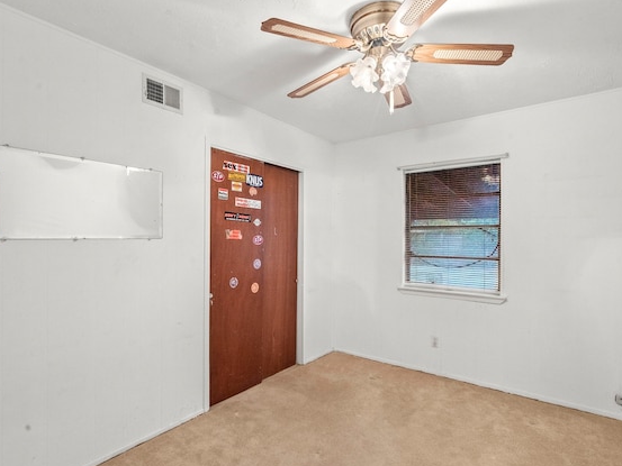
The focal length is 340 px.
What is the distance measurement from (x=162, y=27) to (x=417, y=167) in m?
2.74

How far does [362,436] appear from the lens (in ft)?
7.93

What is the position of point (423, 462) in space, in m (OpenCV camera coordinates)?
(0.72, 1.47, 2.15)

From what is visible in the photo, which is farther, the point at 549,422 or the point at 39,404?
the point at 549,422

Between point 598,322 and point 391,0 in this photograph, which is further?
point 598,322

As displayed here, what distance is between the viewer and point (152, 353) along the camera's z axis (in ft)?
7.91

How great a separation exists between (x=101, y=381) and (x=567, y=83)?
398 centimetres

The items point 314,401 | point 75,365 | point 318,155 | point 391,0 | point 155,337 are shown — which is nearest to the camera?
point 391,0

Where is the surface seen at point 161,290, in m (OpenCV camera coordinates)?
(-1.10, 0.42, 2.48)

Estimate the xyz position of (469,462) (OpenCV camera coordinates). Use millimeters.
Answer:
(1013, 1466, 2151)

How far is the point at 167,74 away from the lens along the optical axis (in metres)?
2.51

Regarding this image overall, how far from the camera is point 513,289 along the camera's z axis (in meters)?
3.17

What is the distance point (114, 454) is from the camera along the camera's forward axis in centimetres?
217

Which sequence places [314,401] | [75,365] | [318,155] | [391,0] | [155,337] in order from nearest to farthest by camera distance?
[391,0] < [75,365] < [155,337] < [314,401] < [318,155]

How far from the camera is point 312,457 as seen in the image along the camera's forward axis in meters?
2.18

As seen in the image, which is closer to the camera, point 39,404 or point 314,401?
point 39,404

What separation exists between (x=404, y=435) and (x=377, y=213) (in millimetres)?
2305

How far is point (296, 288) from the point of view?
389 cm

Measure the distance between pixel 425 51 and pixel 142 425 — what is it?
2.91 metres

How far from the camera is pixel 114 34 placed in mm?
2038

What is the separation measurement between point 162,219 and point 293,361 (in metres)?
2.25

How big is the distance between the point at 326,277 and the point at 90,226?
2.69 m

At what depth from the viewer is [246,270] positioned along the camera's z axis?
3205 millimetres
